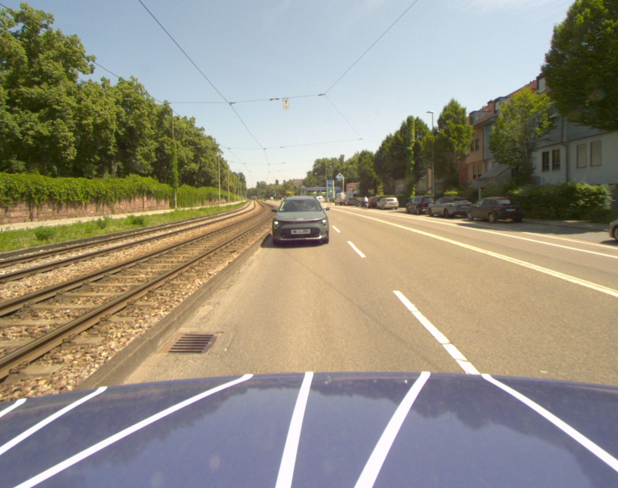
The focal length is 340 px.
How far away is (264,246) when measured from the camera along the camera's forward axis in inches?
475

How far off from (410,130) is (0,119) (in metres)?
39.8

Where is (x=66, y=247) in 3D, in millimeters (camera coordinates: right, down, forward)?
(-7891, 50, 11324)

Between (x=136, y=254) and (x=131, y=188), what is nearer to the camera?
(x=136, y=254)

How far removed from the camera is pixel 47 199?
20.9 meters

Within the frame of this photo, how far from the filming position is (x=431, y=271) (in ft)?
24.6

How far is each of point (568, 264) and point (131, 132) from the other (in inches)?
1640

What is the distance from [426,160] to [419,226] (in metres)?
20.8

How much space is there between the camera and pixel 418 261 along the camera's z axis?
8.59 m

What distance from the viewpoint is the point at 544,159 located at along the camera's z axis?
25.7m

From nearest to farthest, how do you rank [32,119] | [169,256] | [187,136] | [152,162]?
[169,256] → [32,119] → [152,162] → [187,136]

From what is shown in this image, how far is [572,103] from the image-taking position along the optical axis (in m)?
15.9

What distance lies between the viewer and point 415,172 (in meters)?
43.3

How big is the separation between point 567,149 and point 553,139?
4.30ft

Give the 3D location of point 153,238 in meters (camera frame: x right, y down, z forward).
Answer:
(-6.60, -0.29, 14.69)

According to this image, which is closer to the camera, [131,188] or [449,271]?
[449,271]

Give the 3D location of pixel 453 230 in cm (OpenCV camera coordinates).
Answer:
(680, -70, 1620)

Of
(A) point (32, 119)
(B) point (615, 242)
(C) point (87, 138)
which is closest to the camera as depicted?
(B) point (615, 242)

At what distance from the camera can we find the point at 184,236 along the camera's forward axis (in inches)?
599

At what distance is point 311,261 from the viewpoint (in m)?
9.02

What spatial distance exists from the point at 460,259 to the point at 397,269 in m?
2.00

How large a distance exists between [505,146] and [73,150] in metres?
32.0
